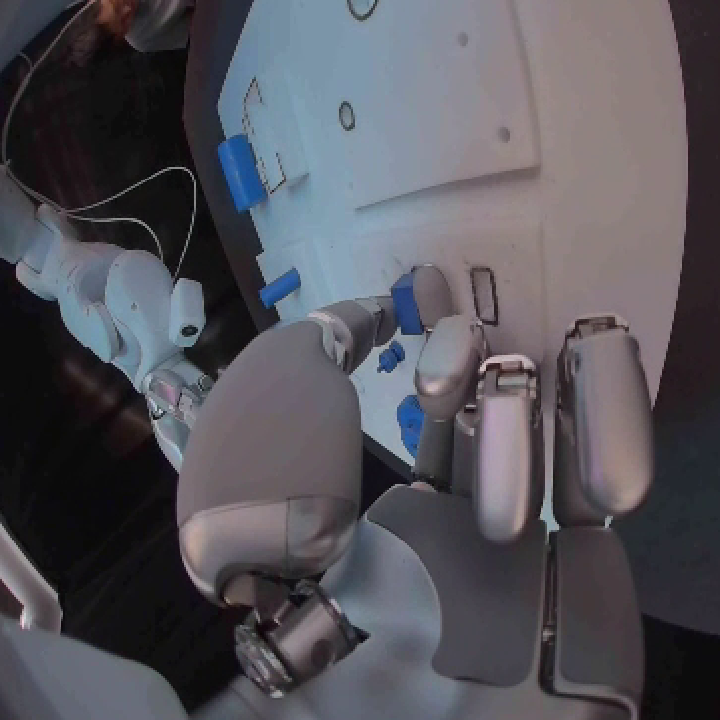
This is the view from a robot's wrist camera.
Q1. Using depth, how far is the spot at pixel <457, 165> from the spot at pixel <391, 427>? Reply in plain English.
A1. The distance is about 22.5 cm.

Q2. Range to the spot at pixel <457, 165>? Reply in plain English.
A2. The depth is 8.7 cm.

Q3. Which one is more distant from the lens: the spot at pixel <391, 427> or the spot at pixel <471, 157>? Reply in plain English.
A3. The spot at pixel <391, 427>.

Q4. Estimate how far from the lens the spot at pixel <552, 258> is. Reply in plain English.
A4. The camera is 8.1 cm from the spot at pixel <552, 258>.

